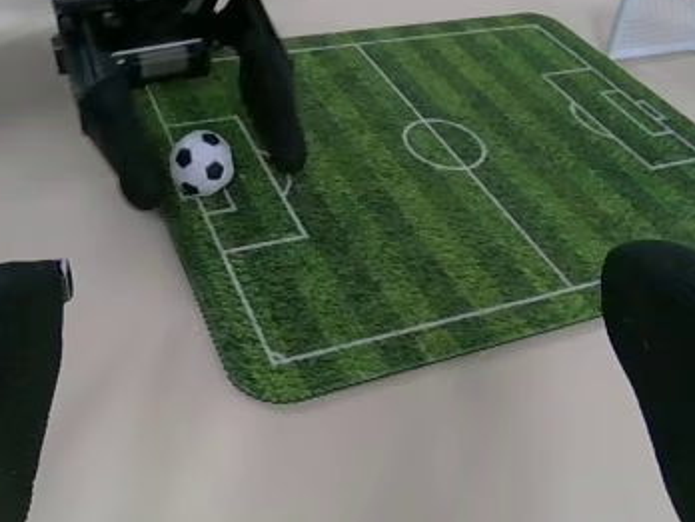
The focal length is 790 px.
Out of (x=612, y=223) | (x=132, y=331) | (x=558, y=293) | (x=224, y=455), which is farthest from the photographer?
(x=612, y=223)

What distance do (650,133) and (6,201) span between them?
260mm

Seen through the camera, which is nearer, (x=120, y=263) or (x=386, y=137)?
(x=120, y=263)

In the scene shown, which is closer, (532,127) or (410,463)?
(410,463)

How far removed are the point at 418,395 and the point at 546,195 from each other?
0.113m

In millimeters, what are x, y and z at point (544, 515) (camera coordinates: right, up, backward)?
(49, -63, -198)

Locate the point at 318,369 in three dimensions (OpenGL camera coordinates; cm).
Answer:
(-0.8, -3.0, -22.4)

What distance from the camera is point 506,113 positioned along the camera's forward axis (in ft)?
1.119

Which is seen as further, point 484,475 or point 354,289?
point 354,289

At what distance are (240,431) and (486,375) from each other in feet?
0.240

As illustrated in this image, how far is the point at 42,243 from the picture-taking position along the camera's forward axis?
25.2 cm

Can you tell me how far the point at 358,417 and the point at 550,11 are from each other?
298 millimetres

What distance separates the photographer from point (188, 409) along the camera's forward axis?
211mm

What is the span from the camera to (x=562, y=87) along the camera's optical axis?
1.192 feet

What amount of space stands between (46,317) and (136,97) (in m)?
0.243

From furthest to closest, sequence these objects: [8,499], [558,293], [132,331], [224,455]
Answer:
[558,293] → [132,331] → [224,455] → [8,499]

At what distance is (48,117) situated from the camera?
0.304 metres

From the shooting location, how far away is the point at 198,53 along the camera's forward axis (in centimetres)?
30.6

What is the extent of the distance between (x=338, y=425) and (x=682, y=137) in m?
0.218

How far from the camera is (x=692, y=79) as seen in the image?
38.6 cm

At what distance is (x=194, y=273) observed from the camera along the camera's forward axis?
0.248 metres

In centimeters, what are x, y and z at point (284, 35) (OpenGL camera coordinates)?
(-3.0, 10.9, -37.5)

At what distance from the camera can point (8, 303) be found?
0.082 meters
